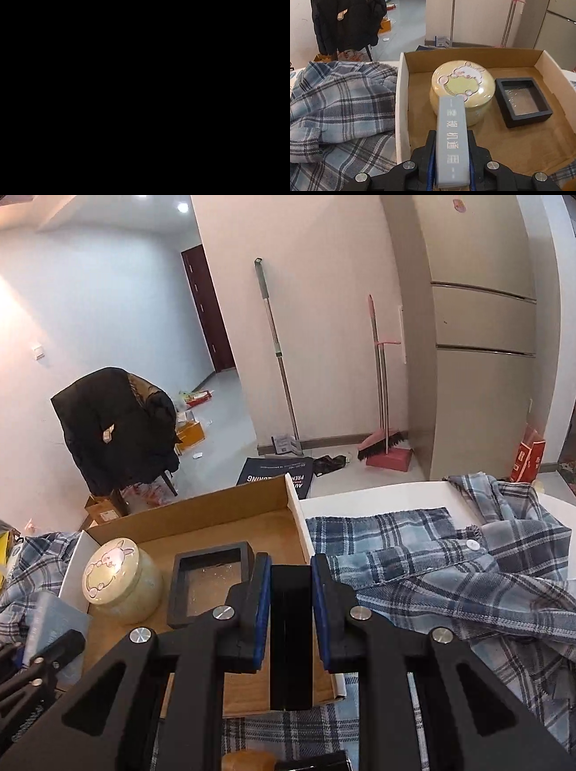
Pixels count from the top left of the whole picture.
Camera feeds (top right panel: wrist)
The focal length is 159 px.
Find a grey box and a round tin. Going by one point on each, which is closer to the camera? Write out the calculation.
Grey box: at (452, 139), depth ~ 9.0 cm
Round tin: at (464, 87), depth ~ 15.9 cm
Depths: 9.0 < 15.9
Closer: grey box
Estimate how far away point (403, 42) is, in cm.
172.8
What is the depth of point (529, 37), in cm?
119.5
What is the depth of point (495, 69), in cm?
25.0
